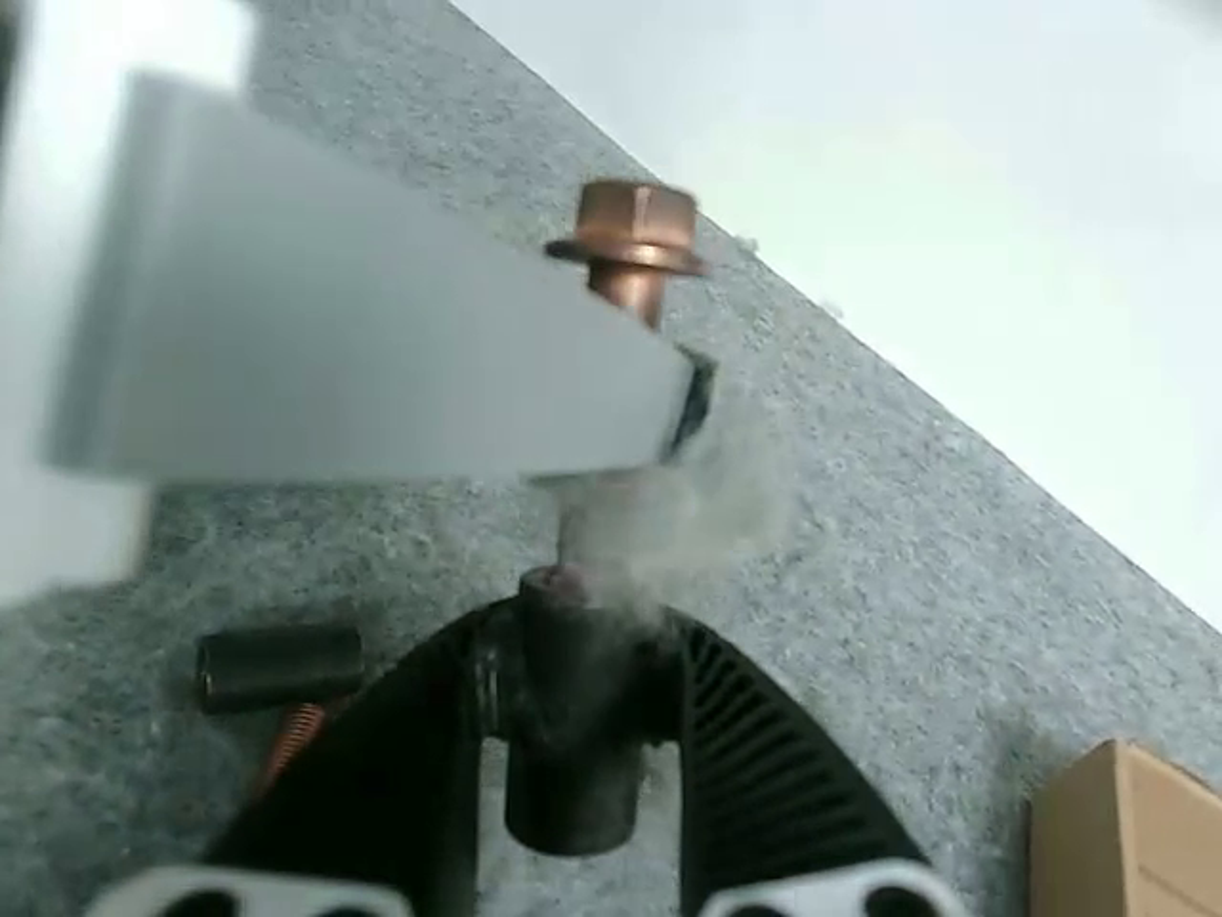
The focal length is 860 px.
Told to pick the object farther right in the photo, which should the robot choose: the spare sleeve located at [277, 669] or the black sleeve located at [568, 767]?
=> the black sleeve
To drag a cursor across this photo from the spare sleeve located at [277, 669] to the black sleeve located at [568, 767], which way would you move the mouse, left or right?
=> right
